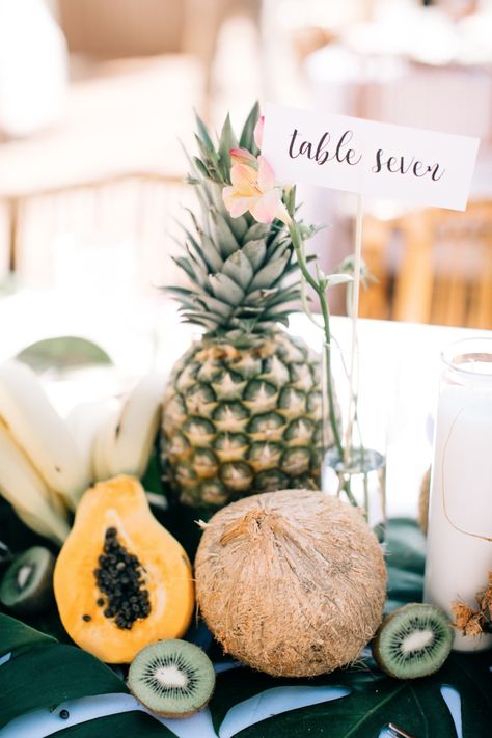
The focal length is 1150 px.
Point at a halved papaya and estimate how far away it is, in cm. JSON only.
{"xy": [120, 575], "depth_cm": 76.3}
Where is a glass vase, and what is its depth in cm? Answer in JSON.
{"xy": [352, 439], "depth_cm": 81.1}
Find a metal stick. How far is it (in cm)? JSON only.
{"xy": [354, 326], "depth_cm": 77.0}
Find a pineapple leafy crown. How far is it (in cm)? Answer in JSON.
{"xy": [233, 250], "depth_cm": 81.0}
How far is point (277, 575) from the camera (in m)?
0.70
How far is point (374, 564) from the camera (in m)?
0.73
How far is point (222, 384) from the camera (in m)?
0.83
